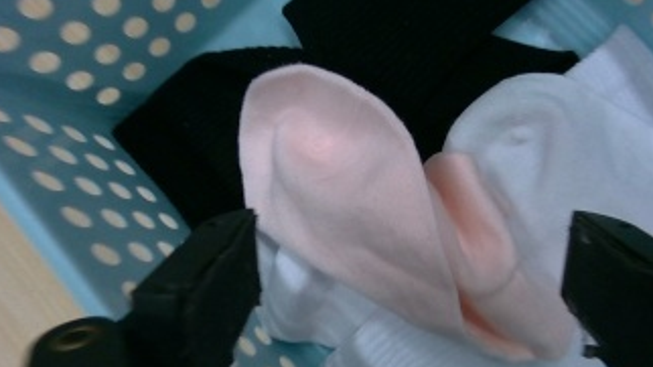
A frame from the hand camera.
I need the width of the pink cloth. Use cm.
about 5.5 cm
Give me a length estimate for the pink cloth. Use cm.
about 13.9 cm
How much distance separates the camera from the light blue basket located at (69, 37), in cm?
about 15.4 cm
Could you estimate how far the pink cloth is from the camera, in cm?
about 13.5 cm
